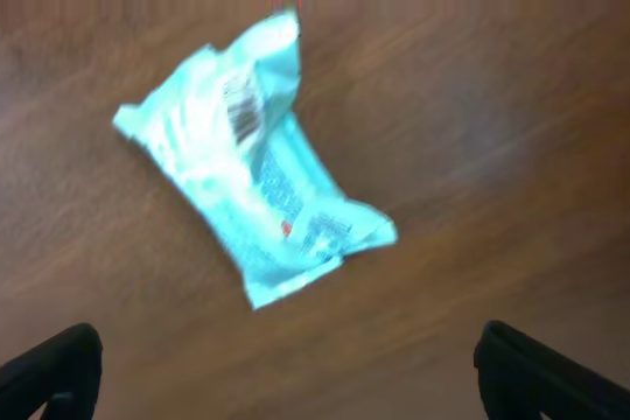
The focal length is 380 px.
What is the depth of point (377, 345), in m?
0.260
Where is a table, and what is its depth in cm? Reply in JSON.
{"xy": [536, 139], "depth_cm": 20.1}
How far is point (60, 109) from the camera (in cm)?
16.8
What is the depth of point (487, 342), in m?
0.091
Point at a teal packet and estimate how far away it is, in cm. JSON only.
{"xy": [256, 191], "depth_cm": 14.4}
